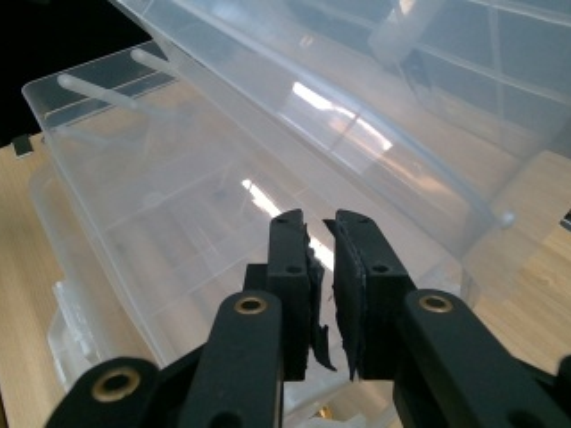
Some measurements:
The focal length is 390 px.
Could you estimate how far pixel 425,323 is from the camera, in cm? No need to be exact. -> About 7 cm.
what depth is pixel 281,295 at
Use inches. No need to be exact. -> Pixel 281,295 sits about 3 in away.
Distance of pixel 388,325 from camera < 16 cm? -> Yes.
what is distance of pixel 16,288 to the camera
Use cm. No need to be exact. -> About 37 cm from the camera.
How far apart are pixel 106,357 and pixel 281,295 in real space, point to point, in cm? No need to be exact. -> About 19 cm.
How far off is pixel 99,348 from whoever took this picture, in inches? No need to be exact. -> Roughly 9 in.
